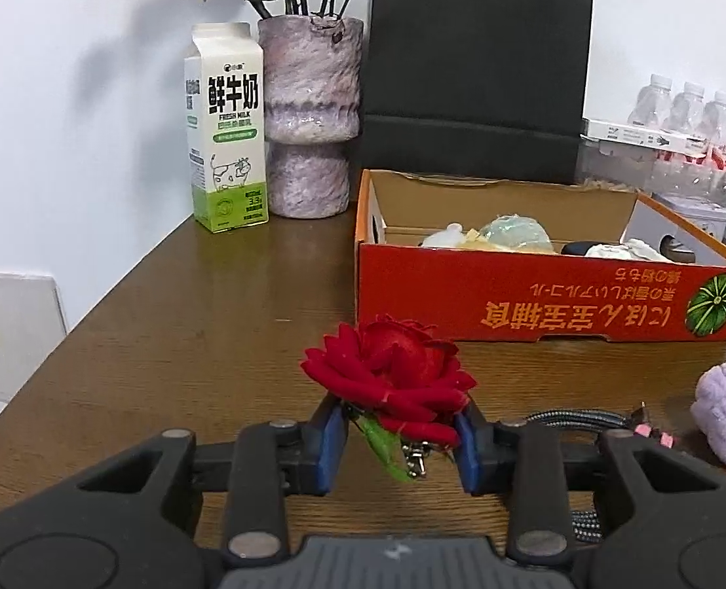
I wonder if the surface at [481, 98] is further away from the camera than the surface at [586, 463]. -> yes
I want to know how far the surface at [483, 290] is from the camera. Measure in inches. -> 12.6
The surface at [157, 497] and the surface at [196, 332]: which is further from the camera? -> surface at [196, 332]
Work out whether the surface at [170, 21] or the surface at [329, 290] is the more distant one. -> surface at [170, 21]
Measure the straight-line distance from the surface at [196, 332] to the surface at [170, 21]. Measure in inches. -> 19.7
